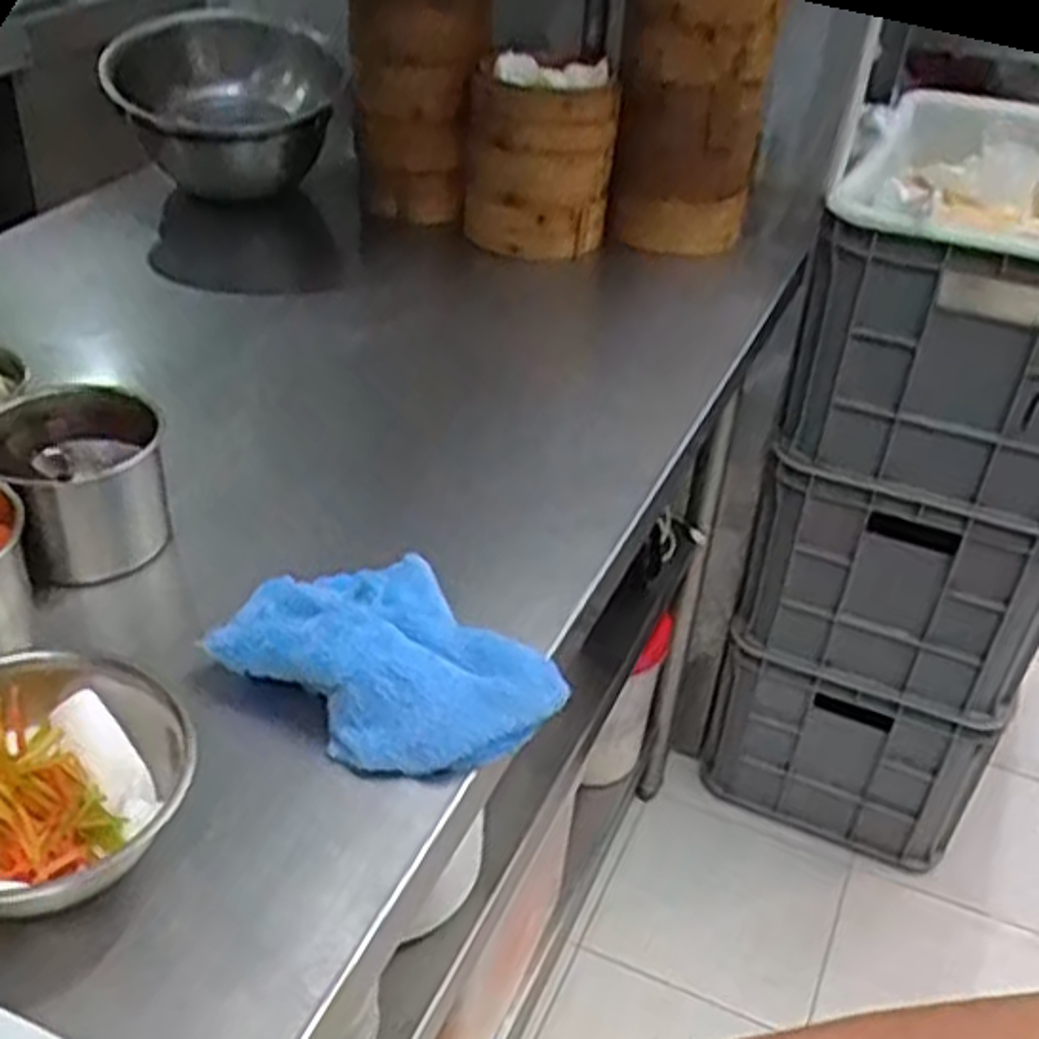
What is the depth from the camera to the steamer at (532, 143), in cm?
102.9
